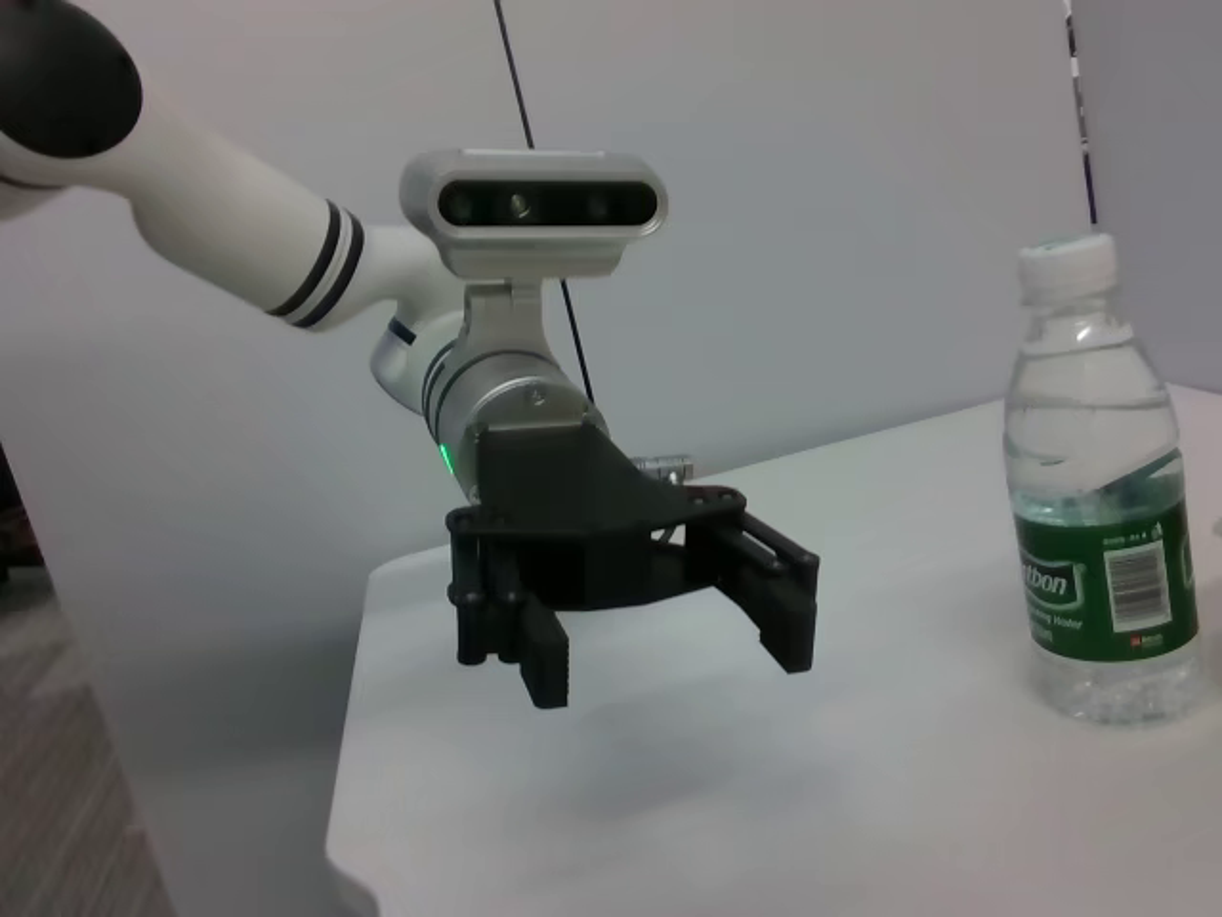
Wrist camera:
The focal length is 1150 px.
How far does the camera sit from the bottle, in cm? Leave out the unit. 40.0
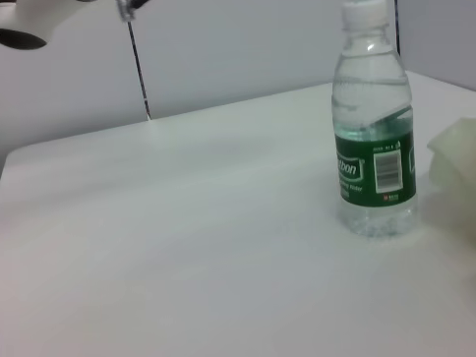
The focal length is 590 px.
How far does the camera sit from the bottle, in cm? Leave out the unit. 42.1
